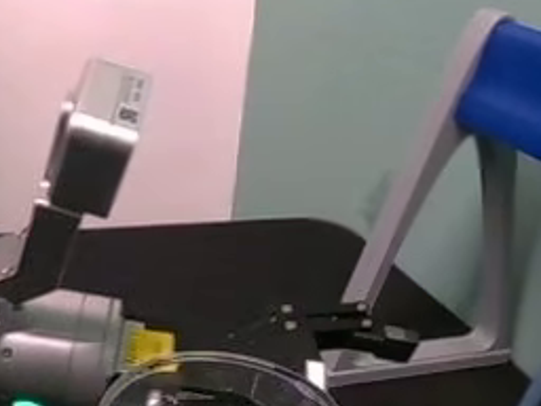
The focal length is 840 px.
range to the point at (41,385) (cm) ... 35.5
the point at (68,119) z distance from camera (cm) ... 26.4
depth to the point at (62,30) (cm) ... 99.4
